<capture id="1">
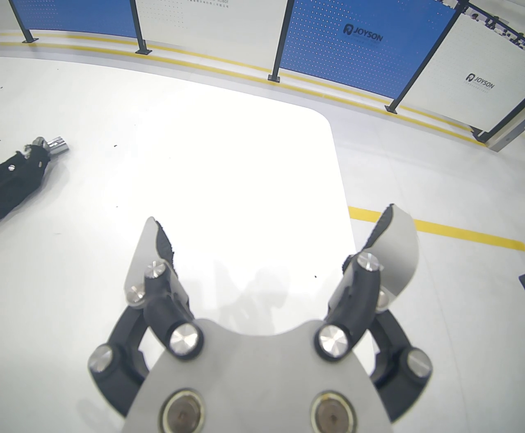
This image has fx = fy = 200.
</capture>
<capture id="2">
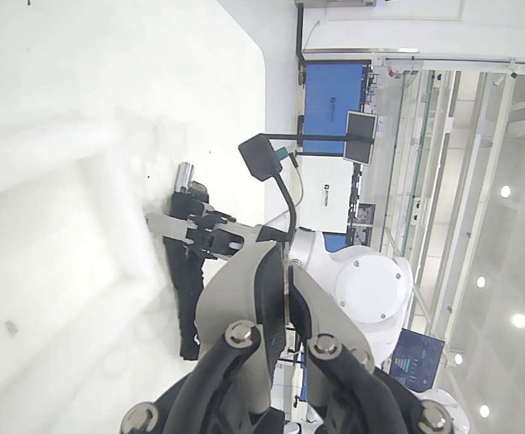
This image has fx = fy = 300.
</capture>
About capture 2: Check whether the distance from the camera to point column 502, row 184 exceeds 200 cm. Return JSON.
{"value": true}
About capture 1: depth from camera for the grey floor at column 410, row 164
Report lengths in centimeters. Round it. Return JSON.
{"value_cm": 165}
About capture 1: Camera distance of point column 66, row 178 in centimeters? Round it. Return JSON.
{"value_cm": 23}
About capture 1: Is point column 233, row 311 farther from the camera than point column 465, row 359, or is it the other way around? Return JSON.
{"value": "point column 465, row 359"}
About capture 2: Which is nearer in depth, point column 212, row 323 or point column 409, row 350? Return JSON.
{"value": "point column 212, row 323"}
